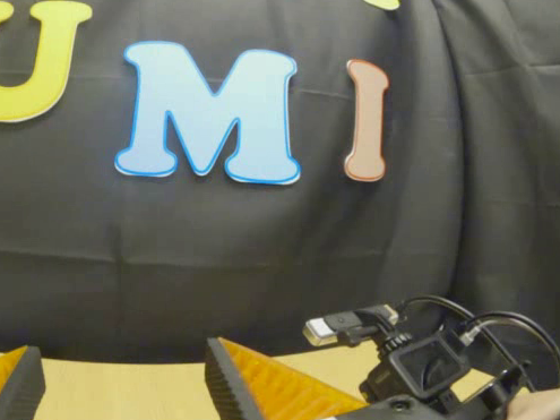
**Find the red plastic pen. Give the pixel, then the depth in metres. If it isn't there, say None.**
None

